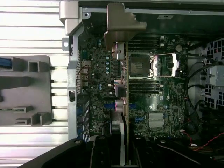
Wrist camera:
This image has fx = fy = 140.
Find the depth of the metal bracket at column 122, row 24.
About 9.6 centimetres
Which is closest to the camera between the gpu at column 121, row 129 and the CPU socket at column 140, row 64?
The gpu
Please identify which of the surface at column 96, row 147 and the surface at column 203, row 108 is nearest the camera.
The surface at column 96, row 147
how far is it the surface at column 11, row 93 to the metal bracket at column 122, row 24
About 44.2 centimetres
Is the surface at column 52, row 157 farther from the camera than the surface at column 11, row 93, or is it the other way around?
The surface at column 11, row 93
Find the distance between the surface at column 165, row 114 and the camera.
About 40.9 centimetres
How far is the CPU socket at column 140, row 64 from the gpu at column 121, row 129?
About 30.5 centimetres
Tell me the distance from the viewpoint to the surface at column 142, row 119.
About 40.8 centimetres
